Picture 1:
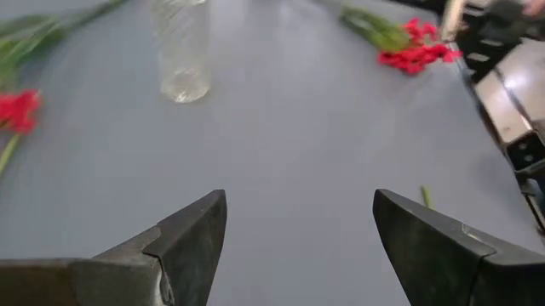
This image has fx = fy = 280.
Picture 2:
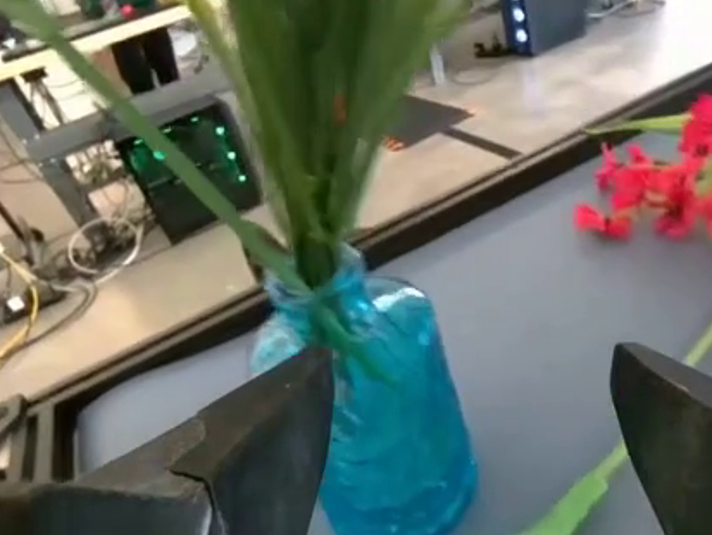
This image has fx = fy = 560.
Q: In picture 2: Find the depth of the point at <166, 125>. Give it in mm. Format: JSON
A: {"result_mm": 2357}
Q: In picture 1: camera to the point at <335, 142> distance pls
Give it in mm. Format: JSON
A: {"result_mm": 328}
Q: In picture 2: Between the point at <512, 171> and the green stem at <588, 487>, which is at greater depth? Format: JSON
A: {"result": "point at <512, 171>"}
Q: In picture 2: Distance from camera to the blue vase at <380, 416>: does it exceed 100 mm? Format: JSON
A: {"result": true}
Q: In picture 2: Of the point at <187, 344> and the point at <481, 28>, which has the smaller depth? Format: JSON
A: {"result": "point at <187, 344>"}
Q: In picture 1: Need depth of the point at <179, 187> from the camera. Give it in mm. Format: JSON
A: {"result_mm": 256}
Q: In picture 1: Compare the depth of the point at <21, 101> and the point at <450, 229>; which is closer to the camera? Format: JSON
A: {"result": "point at <450, 229>"}
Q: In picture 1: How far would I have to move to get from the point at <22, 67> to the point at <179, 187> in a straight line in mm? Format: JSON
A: {"result_mm": 227}
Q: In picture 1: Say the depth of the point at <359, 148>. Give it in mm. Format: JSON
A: {"result_mm": 331}
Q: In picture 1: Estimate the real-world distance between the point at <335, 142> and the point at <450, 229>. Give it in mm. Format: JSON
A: {"result_mm": 261}
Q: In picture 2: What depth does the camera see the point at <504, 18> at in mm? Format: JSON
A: {"result_mm": 3095}
